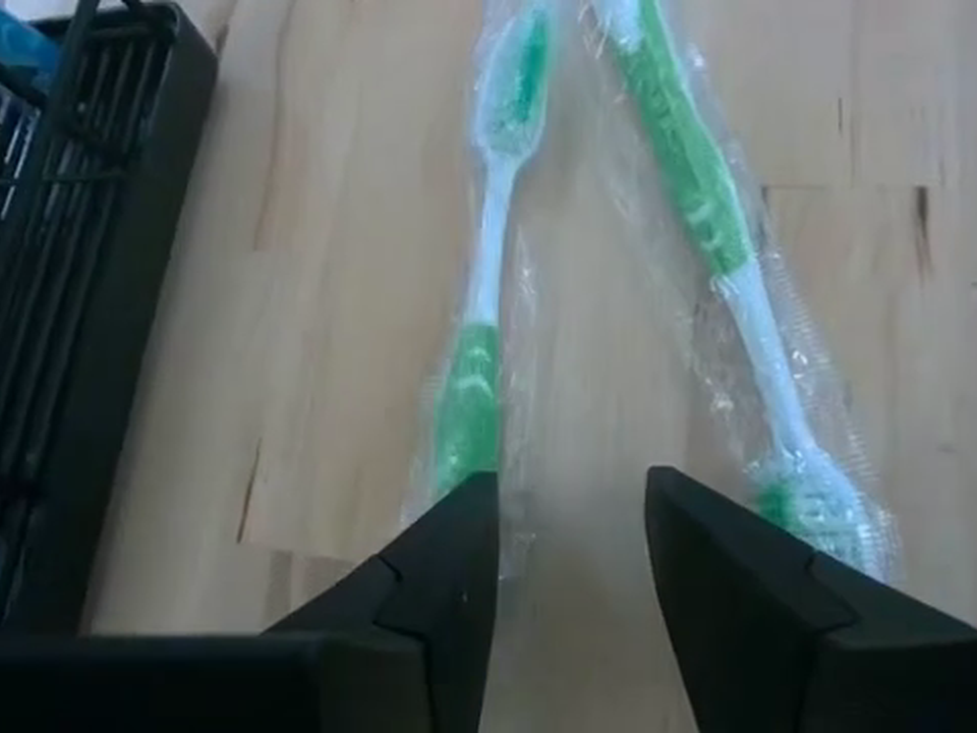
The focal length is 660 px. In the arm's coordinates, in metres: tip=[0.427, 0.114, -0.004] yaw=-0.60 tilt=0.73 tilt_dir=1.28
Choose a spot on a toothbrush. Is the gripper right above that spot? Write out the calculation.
Toothbrush: at (507, 123)
Where the gripper would land: (586, 492)
Offset right in the image ≈ -0.013 m
Offset up in the image ≈ 0.077 m
Image right, in the arm's axes = (cos(yaw), sin(yaw)) = (cos(-0.60), sin(-0.60)) = (0.825, -0.565)
Image up, in the arm's axes = (-sin(yaw), cos(yaw)) = (0.565, 0.825)
Move = offset right · image right + offset up · image up = -0.013 · (0.825, -0.565) + 0.077 · (0.565, 0.825) = (0.033, 0.071) m
New position = tip + move = (0.427, 0.114) + (0.033, 0.071) = (0.460, 0.185) m
Distance to move = √(0.033² + 0.071²) = 0.078 m
Lined up (within 0.02 m)? 0.078 ≥ 0.02, so no
